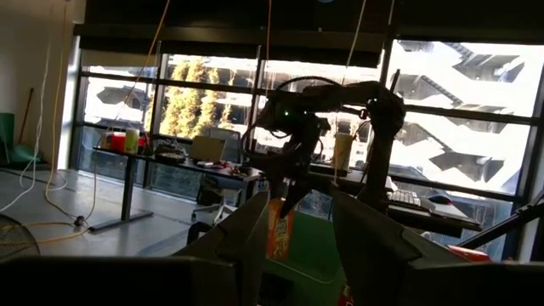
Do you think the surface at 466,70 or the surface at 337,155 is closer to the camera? surface at 337,155
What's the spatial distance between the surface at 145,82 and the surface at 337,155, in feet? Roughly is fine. 10
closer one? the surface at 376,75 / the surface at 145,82 surface at 376,75
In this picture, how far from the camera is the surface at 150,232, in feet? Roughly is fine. 9
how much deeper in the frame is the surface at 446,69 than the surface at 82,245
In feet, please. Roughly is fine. 2
